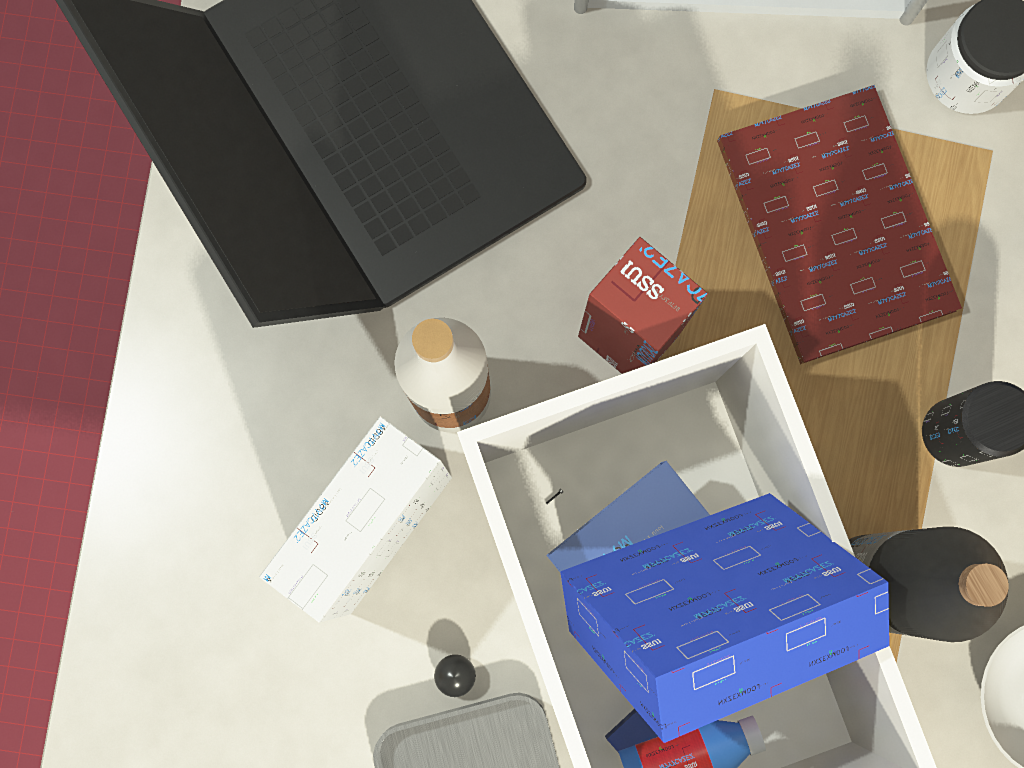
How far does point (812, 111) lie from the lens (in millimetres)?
1292

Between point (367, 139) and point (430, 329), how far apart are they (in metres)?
0.39

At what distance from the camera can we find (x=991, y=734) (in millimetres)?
1191

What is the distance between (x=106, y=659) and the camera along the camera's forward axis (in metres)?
1.24

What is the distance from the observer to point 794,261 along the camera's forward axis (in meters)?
1.27

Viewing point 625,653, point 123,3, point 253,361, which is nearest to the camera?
point 625,653

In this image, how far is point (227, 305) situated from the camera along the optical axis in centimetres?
128.4

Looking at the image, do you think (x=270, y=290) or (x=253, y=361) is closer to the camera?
(x=270, y=290)

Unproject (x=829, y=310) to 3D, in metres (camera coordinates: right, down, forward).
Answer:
(0.303, -0.070, 1.265)

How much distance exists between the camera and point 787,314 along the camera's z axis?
4.149 ft

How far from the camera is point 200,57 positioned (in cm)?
125.3

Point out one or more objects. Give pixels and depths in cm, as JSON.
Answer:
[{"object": "jar", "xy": [979, 57], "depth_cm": 121.3}, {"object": "box", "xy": [724, 613], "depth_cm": 97.1}]

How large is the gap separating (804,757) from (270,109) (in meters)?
0.80

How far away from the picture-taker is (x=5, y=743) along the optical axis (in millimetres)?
2090

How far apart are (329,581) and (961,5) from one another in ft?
2.78

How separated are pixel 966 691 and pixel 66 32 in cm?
179.4

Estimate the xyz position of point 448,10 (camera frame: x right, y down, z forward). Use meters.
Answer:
(-0.063, -0.370, 1.313)

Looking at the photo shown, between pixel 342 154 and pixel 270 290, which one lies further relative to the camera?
pixel 342 154
